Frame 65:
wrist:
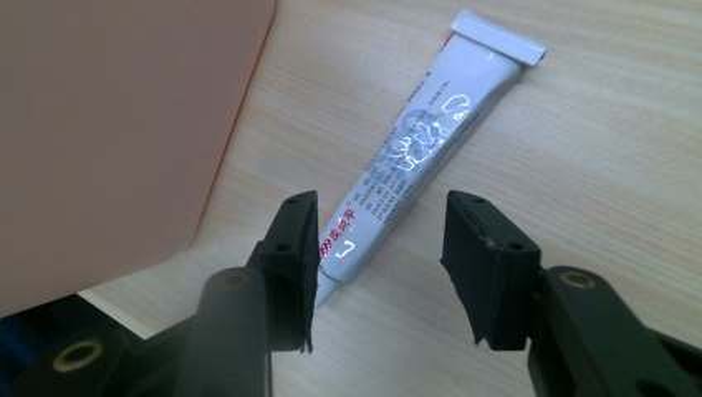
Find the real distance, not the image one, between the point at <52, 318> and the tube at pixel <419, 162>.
33.6 cm
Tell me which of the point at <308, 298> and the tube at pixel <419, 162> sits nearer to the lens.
The point at <308, 298>
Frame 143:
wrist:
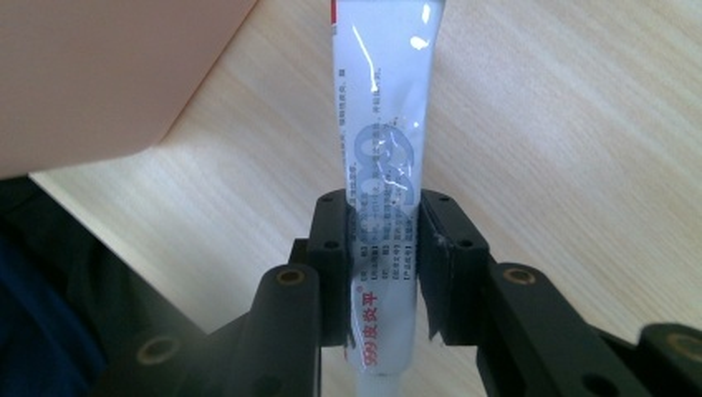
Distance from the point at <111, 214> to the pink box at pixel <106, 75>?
9.7 cm
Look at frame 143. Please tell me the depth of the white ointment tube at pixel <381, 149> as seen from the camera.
8.8 cm
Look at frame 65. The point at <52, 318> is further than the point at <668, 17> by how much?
17.0 cm
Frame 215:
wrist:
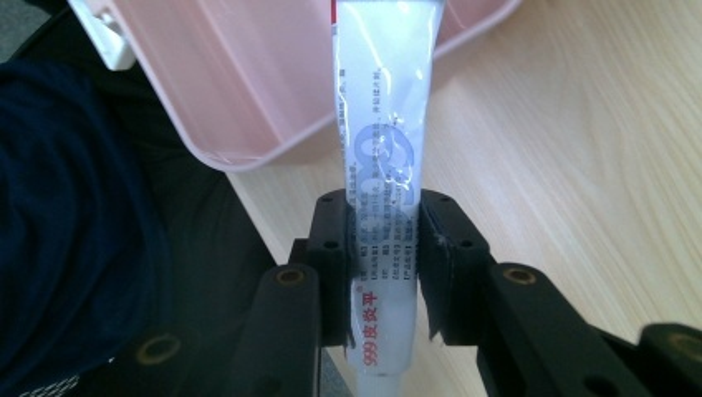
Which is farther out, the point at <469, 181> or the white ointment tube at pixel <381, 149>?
The point at <469, 181>
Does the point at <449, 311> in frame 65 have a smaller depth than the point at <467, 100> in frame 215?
Yep
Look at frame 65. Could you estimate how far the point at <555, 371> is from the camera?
6.3 cm
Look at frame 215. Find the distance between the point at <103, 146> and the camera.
33.2 cm
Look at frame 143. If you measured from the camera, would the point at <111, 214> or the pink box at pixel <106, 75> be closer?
The pink box at pixel <106, 75>
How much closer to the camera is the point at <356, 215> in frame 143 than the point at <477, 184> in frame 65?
5.3 cm
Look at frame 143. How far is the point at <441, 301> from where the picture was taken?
7.9 cm
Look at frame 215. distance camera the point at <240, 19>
27.1 cm
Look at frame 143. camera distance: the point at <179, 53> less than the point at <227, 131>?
Yep
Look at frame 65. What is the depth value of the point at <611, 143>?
13.2 cm
